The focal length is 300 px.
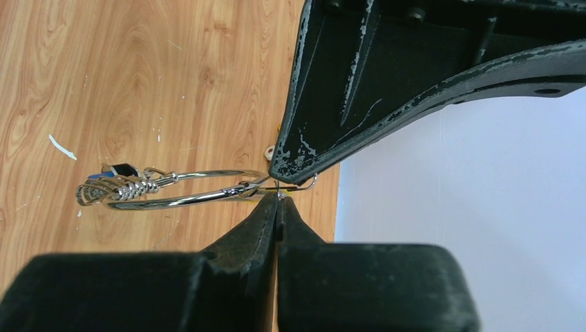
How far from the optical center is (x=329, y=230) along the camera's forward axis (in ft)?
2.41

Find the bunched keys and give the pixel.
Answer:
(114, 188)

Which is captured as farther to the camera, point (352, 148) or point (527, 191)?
point (527, 191)

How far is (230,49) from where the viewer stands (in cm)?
48.5

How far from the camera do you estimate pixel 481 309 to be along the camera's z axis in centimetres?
56.7

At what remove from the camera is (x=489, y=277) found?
56.9 cm

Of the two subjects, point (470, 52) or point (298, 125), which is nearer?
point (470, 52)

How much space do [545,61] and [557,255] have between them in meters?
0.61

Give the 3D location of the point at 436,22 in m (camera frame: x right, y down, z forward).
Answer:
(0.050, -0.049, 0.101)

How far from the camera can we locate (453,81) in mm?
95

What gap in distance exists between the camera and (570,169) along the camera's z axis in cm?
52.7

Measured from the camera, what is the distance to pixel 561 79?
104mm

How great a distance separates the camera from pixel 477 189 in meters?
0.60

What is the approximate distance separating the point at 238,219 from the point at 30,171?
0.28 m

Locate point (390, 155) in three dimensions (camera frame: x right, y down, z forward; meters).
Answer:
(0.245, -0.020, 0.725)

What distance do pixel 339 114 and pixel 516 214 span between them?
619mm

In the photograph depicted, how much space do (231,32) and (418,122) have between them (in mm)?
468

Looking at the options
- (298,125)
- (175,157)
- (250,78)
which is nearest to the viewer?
(298,125)
